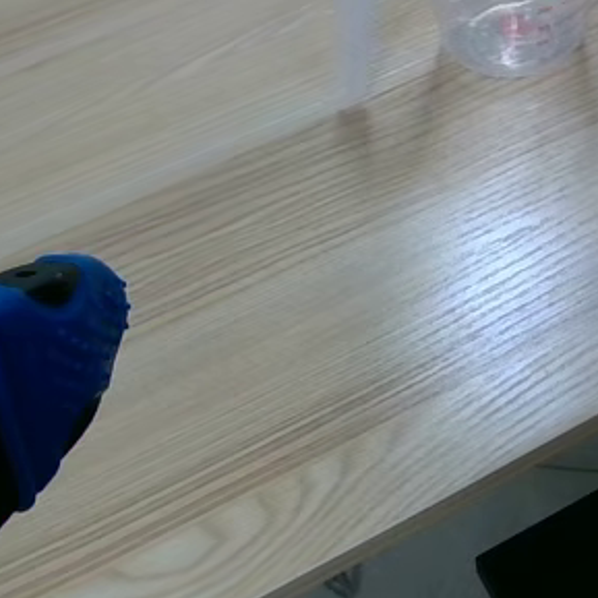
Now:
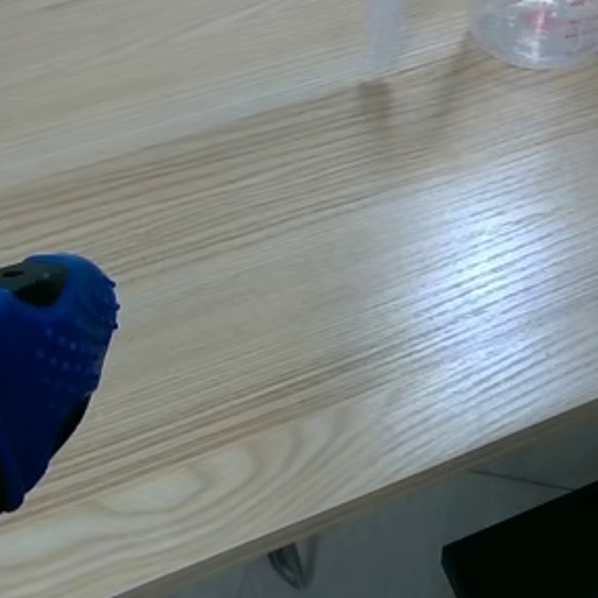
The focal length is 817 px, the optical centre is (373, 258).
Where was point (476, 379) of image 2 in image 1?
[478, 406]
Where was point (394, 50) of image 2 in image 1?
[368, 75]
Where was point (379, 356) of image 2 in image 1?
[379, 392]
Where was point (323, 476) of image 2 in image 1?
[334, 521]
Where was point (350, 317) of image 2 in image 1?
[348, 354]
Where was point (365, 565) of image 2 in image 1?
[410, 569]
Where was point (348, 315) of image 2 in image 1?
[346, 352]
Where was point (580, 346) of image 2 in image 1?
[579, 361]
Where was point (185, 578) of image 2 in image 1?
out of view
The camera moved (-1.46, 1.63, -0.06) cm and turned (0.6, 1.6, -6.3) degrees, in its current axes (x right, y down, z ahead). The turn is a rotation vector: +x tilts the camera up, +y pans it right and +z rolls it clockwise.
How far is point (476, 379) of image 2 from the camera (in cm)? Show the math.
Match in image 1: (478, 406)
Lens distortion: small
Without the rotation = (478, 406) rotated by (-0.6, -1.6, 6.3) degrees = (438, 424)
Shift in y = 424 - 379 = 45 px
Pixels from centre = 424 - 258 = 166 px
Depth = (focal length × move down - pixels from centre × move ahead) / shift = (817 × 1.63 - 166 × (-0.06)) / 45 = (1331.71 - (-9.96)) / 45 = 1341.67 / 45 = 29.8 cm
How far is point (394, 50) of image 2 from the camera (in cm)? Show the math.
Match in image 1: (368, 75)
Lens distortion: small
Without the rotation = (368, 75) rotated by (-0.6, -1.6, 6.3) degrees = (365, 83)
Shift in y = 83 - 50 = 33 px
Pixels from centre = 83 - 258 = -175 px
Depth = (focal length × move down - pixels from centre × move ahead) / shift = (817 × 1.63 - (-175) × (-0.06)) / 33 = (1331.71 - 10.5) / 33 = 1321.21 / 33 = 40.0 cm
